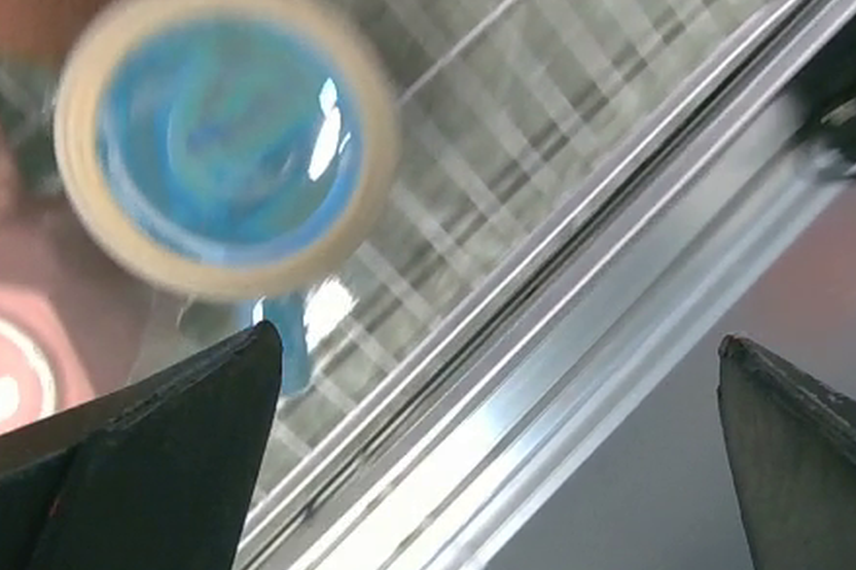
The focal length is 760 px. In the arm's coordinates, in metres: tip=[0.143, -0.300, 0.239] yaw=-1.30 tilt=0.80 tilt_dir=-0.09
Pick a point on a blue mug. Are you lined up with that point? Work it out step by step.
Blue mug: at (226, 111)
Spot straight below the gripper: (355, 228)
Offset right in the image ≈ -0.050 m
Offset up in the image ≈ 0.047 m
Image right, in the arm's axes = (cos(yaw), sin(yaw)) = (cos(-1.30), sin(-1.30)) = (0.267, -0.964)
Image up, in the arm's axes = (-sin(yaw), cos(yaw)) = (0.964, 0.267)
Move = offset right × image right + offset up × image up = -0.050 × (0.267, -0.964) + 0.047 × (0.964, 0.267) = (0.032, 0.061) m
Goal = tip + move = (0.143, -0.300) + (0.032, 0.061) = (0.175, -0.239) m
Distance to move = √(0.032² + 0.061²) = 0.069 m
Lined up (within 0.02 m)? 0.069 ≥ 0.02, so no
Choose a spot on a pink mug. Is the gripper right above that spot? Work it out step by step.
Pink mug: at (28, 321)
Spot straight below the gripper: (355, 228)
Offset right in the image ≈ -0.099 m
Offset up in the image ≈ -0.006 m
Image right, in the arm's axes = (cos(yaw), sin(yaw)) = (cos(-1.30), sin(-1.30)) = (0.267, -0.964)
Image up, in the arm's axes = (-sin(yaw), cos(yaw)) = (0.964, 0.267)
Move = offset right × image right + offset up × image up = -0.099 × (0.267, -0.964) + (-0.006) × (0.964, 0.267) = (-0.032, 0.094) m
Goal = tip + move = (0.143, -0.300) + (-0.032, 0.094) = (0.111, -0.206) m
Distance to move = √((-0.032)² + 0.094²) = 0.099 m
Lined up (within 0.02 m)? 0.099 ≥ 0.02, so no
